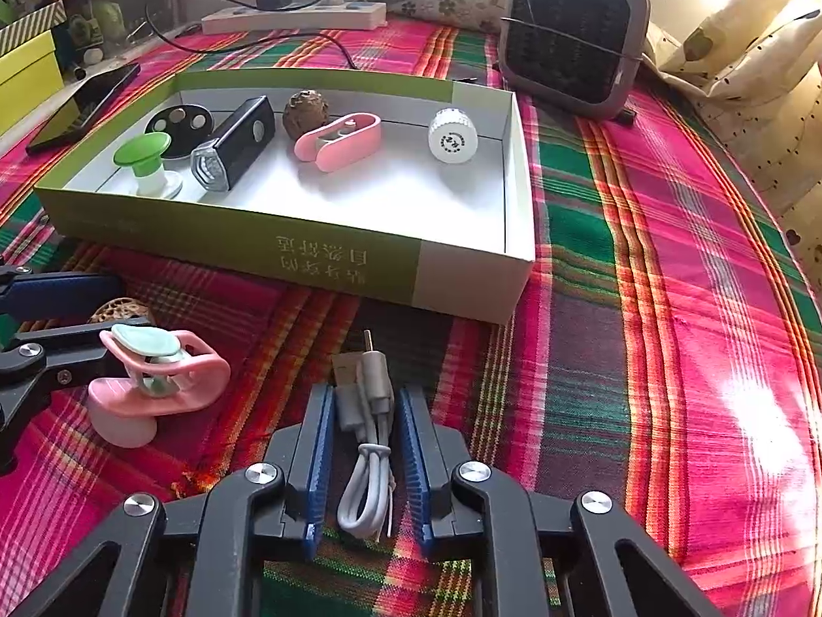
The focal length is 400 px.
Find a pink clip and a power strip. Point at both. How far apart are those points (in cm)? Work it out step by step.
Pink clip: pixel (351, 138), depth ≈ 20.1 cm
Power strip: pixel (359, 14), depth ≈ 40.2 cm
Offset in the image plane ≈ 25.7 cm
Depth offset = 40.2 − 20.1 = 20.1 cm
Distance = √(offset in the image plane² + depth offset²) = √(25.7² + 20.1²) = 32.6 cm
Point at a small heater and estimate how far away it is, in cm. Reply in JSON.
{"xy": [577, 17], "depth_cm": 21.5}
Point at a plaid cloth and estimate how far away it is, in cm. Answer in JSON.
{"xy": [664, 365], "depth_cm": 13.2}
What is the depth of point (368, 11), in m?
0.400
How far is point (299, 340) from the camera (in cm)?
14.4
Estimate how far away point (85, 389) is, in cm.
12.9
